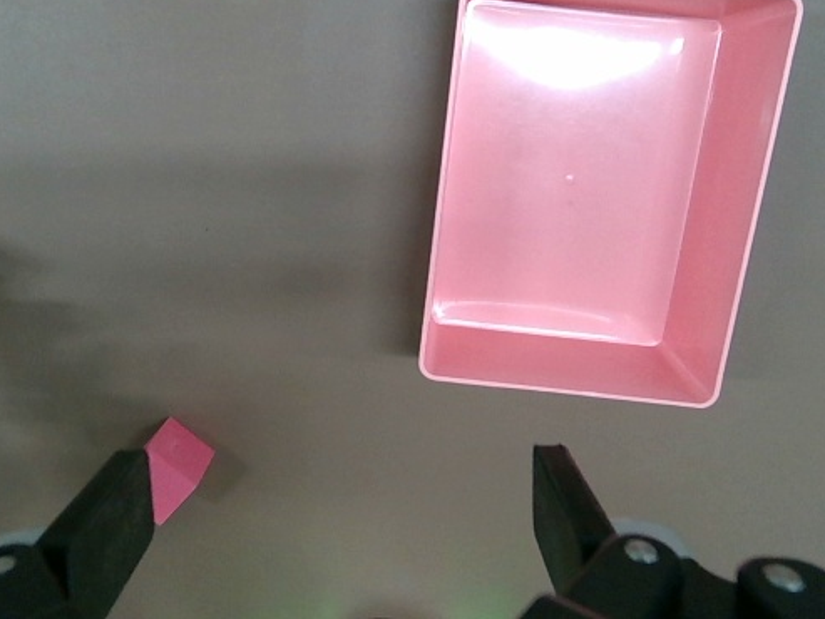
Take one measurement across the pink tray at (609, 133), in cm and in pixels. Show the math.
True size ≈ 25.5 cm
Edges: (443, 166), (759, 202)
Size in the image = sqrt((759 - 443)^2 + (202 - 166)^2) = 318 px
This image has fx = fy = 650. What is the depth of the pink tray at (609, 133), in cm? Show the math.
Depth = focal length * true size / size in the image = 650 * 25.5 / 318 = 52.1 cm
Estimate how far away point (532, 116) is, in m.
0.574
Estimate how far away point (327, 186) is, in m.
0.599
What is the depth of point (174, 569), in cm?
70.3
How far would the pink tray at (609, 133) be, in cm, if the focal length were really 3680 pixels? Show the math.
Depth = focal length * true size / size in the image = 3680 * 25.5 / 318 = 295.1 cm
